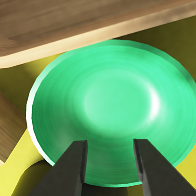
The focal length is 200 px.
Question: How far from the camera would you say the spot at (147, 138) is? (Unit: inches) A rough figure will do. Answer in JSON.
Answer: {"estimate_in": 6}

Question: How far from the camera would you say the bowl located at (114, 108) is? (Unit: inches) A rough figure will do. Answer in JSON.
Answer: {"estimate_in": 6}

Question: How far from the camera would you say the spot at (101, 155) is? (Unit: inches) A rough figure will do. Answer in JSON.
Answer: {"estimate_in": 6}

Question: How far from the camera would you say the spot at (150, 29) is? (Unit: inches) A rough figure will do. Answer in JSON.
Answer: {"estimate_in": 5}

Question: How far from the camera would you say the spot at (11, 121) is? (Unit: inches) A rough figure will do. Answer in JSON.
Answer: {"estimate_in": 6}

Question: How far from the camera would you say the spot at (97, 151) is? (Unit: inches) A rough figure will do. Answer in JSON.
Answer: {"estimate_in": 6}

